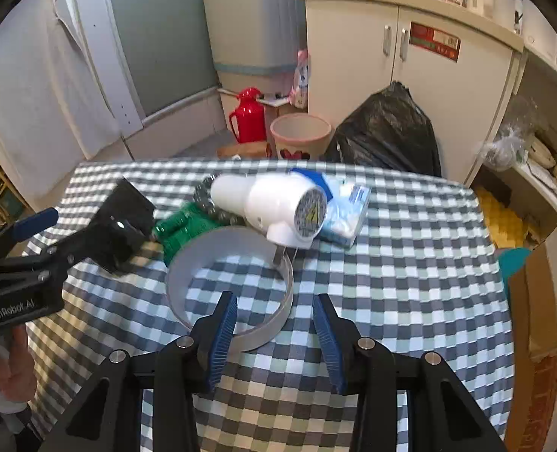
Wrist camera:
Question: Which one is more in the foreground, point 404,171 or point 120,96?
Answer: Point 404,171.

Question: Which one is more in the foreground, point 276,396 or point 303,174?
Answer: Point 276,396.

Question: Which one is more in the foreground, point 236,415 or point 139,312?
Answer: Point 236,415.

